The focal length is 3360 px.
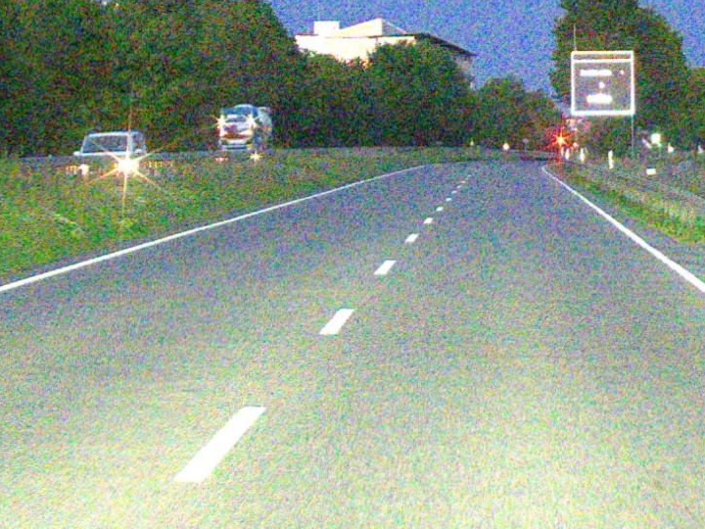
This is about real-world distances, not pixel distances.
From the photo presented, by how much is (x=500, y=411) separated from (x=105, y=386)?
2.84 metres

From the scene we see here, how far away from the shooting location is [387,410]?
61.5ft

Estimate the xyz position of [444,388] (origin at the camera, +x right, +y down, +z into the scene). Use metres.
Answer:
(0.55, 0.74, 20.28)

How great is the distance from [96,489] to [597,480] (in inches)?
88.1

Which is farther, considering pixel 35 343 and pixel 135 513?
pixel 35 343

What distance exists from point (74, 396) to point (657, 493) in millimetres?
5839

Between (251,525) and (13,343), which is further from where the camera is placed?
(13,343)

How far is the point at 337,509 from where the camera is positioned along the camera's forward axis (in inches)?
536

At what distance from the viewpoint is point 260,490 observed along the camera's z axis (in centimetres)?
1444

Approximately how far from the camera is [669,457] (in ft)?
52.2

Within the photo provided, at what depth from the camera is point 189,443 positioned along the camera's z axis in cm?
1663

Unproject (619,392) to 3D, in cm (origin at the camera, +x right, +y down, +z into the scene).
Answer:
(159, 76, 1994)

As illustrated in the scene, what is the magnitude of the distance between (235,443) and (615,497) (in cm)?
297

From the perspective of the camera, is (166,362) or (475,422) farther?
(166,362)

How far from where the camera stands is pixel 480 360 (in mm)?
22786

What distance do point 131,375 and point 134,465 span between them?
5.91m

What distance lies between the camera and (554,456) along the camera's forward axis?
16.0m

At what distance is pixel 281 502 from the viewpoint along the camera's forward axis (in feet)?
46.0

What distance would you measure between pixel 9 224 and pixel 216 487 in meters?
25.4

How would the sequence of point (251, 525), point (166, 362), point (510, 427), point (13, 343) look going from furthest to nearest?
point (13, 343), point (166, 362), point (510, 427), point (251, 525)

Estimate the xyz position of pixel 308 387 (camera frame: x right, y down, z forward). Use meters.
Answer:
(-0.26, 0.73, 20.30)

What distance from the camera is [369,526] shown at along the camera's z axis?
517 inches

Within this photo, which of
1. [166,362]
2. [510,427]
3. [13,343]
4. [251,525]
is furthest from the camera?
[13,343]
